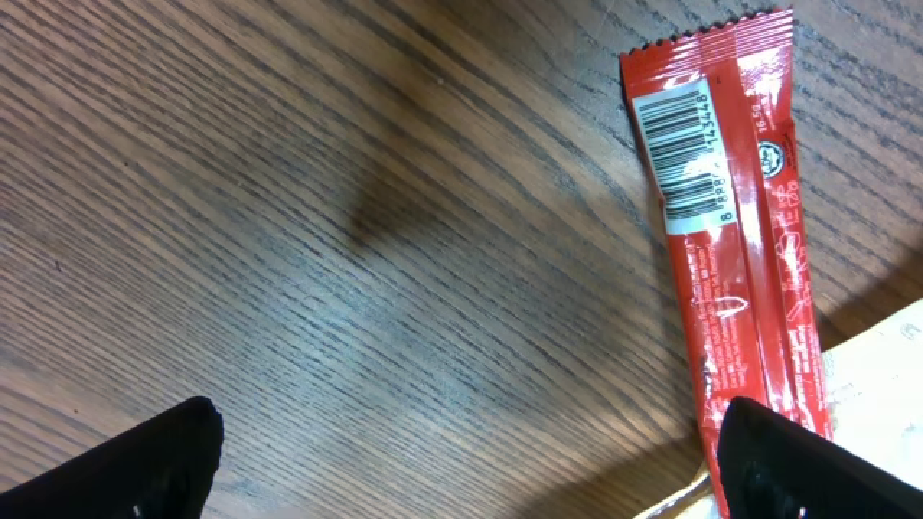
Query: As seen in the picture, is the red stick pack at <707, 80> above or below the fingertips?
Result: Above.
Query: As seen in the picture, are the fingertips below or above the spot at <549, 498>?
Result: Above.
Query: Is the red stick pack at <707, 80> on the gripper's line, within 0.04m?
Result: no
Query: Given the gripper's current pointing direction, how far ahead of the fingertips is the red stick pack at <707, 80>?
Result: Approx. 3.9cm.
